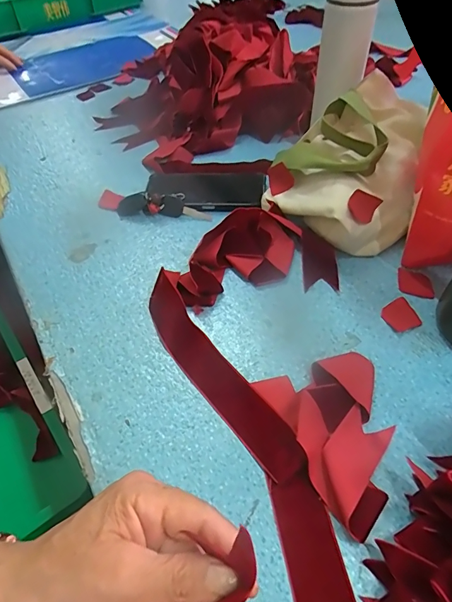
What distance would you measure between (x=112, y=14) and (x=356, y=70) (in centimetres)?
90.6

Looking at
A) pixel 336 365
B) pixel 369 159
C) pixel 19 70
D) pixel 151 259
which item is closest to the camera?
pixel 336 365

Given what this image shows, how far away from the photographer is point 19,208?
544 millimetres

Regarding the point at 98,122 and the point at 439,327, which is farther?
the point at 98,122

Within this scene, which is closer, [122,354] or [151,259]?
[122,354]

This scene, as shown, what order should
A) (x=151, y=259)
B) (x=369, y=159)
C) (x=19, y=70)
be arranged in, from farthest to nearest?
(x=19, y=70)
(x=151, y=259)
(x=369, y=159)

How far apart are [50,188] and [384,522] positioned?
1.871ft

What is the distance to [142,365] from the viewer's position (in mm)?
371

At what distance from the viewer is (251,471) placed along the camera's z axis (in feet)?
1.010

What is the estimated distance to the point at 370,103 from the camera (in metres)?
0.491

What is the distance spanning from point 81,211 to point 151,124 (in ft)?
0.765

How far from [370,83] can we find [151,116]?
0.366m

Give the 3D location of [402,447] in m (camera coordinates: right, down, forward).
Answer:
(0.142, 0.118, 0.316)

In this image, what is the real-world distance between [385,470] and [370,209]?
26.4cm

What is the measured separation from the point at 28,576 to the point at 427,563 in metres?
0.227

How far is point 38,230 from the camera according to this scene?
51.2 centimetres

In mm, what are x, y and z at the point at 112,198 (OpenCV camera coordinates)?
(-160, -144, 552)

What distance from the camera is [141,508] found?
0.660 ft

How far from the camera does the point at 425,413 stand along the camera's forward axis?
33.4 centimetres

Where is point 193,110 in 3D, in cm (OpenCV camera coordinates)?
(-5.5, -32.1, 66.3)

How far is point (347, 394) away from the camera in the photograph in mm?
337

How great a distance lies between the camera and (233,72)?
65.8 cm

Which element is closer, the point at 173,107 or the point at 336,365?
the point at 336,365
